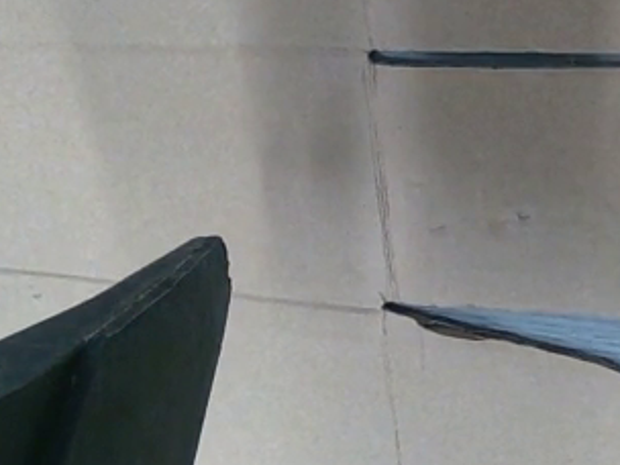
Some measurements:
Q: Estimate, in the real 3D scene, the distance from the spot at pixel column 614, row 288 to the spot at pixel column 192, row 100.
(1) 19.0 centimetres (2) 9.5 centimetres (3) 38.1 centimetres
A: (2) 9.5 centimetres
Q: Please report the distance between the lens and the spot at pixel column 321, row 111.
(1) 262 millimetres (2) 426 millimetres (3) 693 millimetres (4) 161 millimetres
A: (4) 161 millimetres
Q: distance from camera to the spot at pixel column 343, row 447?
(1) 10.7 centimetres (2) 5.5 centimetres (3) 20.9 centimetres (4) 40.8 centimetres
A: (3) 20.9 centimetres
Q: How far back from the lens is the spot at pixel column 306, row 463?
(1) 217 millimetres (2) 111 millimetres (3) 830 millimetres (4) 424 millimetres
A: (1) 217 millimetres
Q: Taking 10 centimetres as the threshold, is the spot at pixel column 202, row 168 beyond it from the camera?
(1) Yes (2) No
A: (1) Yes
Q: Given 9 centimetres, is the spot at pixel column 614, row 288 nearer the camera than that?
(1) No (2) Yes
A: (1) No
